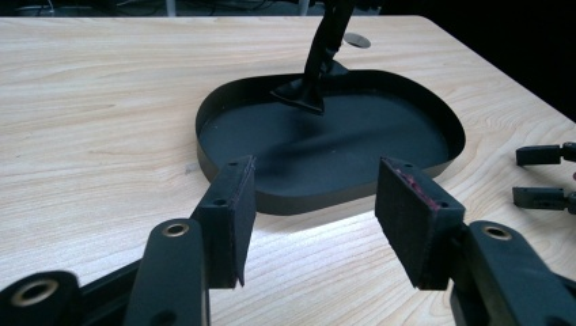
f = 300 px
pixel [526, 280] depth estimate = 5.3 cm
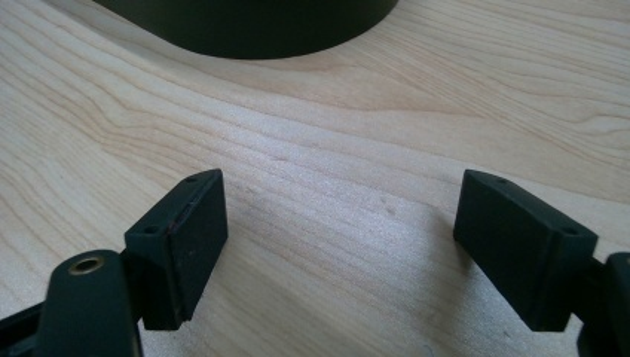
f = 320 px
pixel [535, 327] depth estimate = 6.2 cm
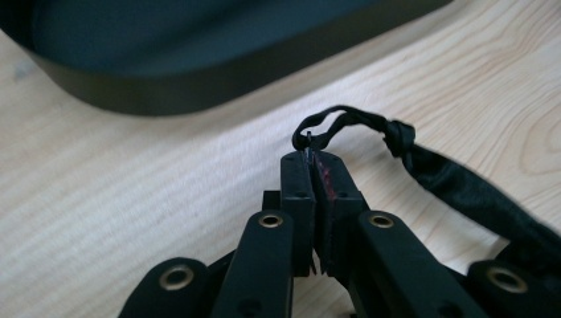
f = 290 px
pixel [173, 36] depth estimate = 15.7 cm
